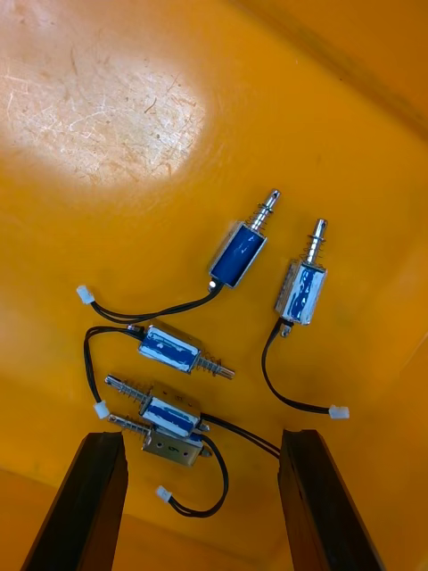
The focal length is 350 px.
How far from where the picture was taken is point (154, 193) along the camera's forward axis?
0.558 ft

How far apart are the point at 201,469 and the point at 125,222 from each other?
0.151m

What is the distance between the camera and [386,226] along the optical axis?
184 millimetres

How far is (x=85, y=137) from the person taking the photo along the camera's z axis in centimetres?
16.2

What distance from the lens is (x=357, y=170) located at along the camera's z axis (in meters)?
0.176

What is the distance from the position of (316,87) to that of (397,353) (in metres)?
0.151

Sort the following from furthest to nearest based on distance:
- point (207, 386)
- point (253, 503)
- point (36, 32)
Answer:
point (253, 503) → point (207, 386) → point (36, 32)

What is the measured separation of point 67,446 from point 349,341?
0.559 feet

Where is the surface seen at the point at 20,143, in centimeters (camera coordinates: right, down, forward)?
(-8.5, -6.1, 16.0)

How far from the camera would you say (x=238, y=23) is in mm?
157

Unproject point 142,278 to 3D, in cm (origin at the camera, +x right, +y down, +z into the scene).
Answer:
(-3.2, 0.1, 17.9)

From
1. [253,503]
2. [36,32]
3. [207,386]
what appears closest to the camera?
[36,32]

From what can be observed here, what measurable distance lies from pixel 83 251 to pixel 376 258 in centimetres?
15.3

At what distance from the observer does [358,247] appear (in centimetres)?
18.5

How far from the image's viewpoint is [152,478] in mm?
207

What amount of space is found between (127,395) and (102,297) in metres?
0.057

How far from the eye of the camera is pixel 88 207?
0.554 feet

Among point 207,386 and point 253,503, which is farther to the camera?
point 253,503

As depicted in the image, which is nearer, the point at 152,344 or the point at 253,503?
the point at 152,344

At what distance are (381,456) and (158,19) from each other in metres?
0.248

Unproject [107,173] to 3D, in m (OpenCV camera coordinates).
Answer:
(-0.047, -0.049, 0.166)

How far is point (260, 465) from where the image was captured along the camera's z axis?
0.211 metres
